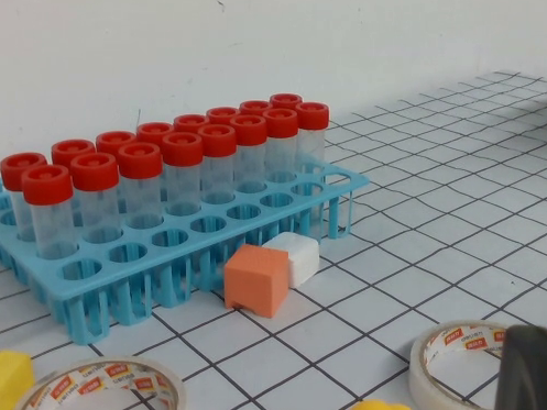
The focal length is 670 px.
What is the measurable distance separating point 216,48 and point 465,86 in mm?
521

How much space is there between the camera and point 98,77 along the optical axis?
2.200 feet

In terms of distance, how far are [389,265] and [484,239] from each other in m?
0.10

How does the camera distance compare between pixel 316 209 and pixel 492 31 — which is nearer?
pixel 316 209

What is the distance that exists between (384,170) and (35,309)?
401 millimetres

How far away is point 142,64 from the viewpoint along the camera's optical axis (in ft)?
2.28

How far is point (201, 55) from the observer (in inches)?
28.98

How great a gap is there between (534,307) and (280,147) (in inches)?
8.94

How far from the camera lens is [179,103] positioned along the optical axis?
74.1 centimetres

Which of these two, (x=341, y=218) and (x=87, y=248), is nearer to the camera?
(x=87, y=248)

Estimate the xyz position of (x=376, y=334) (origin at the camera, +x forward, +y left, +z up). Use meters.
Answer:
(0.460, -0.071, -0.090)

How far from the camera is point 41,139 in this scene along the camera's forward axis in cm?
65.8

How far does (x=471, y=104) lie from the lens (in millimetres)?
996

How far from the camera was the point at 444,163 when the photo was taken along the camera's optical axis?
2.504 feet

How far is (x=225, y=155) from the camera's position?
0.49 meters

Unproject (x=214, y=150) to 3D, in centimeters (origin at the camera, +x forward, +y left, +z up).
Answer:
(48.7, 4.3, 4.0)

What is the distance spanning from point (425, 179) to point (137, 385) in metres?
0.41

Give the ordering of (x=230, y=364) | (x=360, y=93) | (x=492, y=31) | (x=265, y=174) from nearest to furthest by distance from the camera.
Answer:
(x=230, y=364) < (x=265, y=174) < (x=360, y=93) < (x=492, y=31)

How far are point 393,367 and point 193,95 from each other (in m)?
0.43

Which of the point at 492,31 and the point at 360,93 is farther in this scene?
the point at 492,31

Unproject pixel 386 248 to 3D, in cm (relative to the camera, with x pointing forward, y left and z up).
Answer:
(56.7, -9.7, -3.8)

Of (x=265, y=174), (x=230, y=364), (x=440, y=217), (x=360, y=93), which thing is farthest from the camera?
(x=360, y=93)

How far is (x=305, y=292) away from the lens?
0.51 meters
